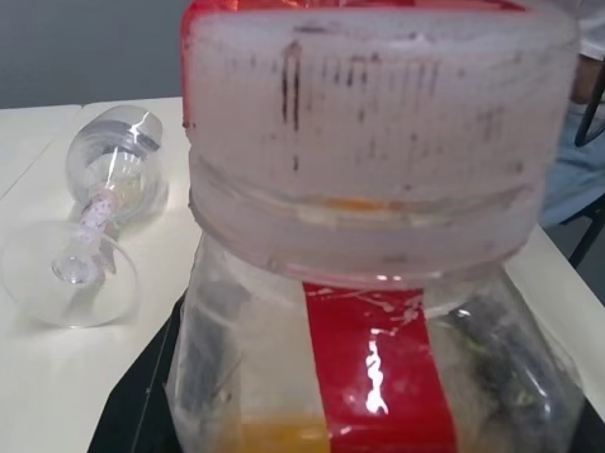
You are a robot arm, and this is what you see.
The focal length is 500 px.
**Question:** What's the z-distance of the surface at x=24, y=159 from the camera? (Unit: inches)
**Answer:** That's 18.3 in.

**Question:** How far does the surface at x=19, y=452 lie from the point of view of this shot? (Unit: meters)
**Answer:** It's 0.209 m away.

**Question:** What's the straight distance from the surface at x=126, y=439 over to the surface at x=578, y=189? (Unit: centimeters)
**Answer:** Around 112.1 cm.

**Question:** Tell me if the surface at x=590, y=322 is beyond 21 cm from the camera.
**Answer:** Yes.

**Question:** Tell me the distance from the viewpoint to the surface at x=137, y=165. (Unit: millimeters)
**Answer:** Somewhere near 362 mm.

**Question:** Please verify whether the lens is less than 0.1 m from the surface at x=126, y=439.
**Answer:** Yes.

